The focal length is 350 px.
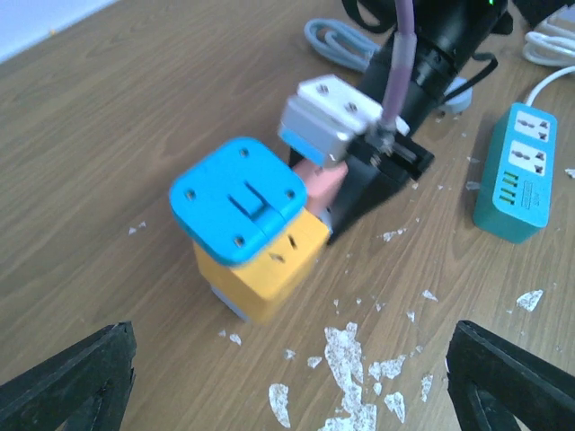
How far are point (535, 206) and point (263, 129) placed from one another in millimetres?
259

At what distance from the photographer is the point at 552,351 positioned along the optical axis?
0.882 feet

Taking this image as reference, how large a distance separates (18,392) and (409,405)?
0.797 ft

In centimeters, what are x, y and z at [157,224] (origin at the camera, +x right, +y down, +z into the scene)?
(-10.7, 0.5, 29.4)

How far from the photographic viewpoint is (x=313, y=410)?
233mm

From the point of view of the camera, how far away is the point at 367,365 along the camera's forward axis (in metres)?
0.252

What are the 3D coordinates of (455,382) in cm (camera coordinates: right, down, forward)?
(4.2, 4.0, 8.6)

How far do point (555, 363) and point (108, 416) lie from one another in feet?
1.027

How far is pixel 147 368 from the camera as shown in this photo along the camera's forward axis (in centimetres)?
23.7

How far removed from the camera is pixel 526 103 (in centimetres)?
40.5

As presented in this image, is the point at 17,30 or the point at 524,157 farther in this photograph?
the point at 17,30

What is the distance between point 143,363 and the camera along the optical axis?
0.239 metres

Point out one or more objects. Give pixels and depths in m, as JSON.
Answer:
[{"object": "yellow cube", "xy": [269, 265], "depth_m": 0.182}, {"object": "teal strip", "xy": [517, 167], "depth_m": 0.324}, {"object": "blue cube", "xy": [238, 197], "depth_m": 0.172}]

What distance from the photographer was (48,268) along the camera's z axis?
26.7 centimetres

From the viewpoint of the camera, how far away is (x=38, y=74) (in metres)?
0.375

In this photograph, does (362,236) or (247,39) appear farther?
(247,39)

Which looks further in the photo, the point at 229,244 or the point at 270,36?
the point at 270,36

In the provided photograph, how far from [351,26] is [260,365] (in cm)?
44.5
